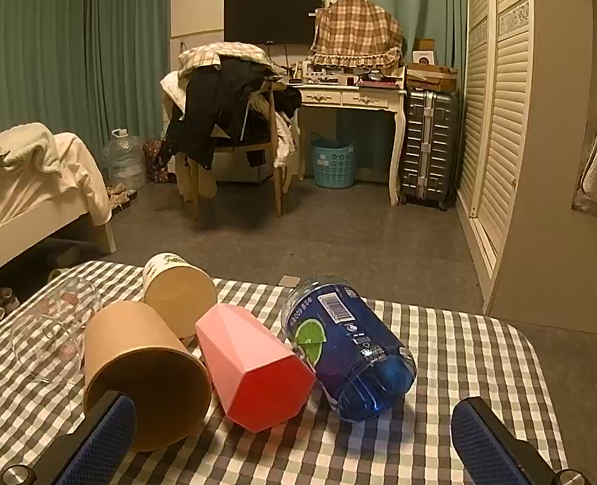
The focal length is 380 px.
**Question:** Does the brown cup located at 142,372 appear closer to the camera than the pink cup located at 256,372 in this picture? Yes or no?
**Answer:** no

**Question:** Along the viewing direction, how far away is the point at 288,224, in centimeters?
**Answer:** approximately 200.6 centimeters

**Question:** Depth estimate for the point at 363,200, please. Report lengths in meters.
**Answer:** approximately 2.377 meters

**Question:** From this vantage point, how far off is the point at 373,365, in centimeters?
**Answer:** approximately 24.2 centimeters

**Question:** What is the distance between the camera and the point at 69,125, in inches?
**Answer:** approximately 117.2 inches

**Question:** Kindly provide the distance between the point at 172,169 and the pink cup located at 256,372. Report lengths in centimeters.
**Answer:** approximately 271.3 centimeters

